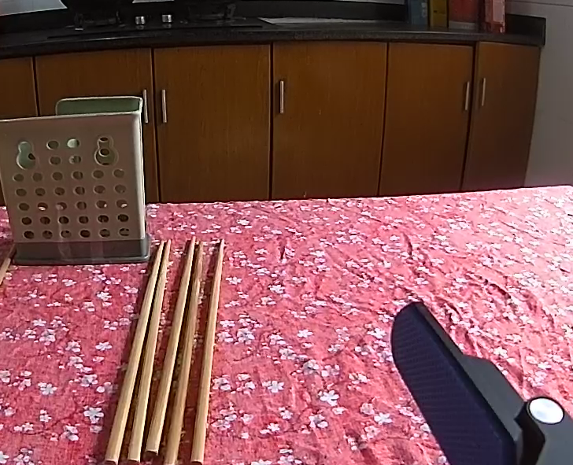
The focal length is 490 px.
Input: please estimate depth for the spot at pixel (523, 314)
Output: Roughly 38.3 centimeters.
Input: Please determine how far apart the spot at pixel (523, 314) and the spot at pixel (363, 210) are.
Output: Roughly 24.4 centimeters.
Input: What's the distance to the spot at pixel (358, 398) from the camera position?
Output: Roughly 29.9 centimeters.
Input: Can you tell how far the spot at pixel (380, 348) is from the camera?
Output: Roughly 34.6 centimeters.
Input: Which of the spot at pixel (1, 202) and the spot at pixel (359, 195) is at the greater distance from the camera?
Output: The spot at pixel (359, 195).
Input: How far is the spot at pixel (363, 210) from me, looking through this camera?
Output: Roughly 57.3 centimeters.
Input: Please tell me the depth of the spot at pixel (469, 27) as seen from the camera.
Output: Roughly 178.0 centimeters.
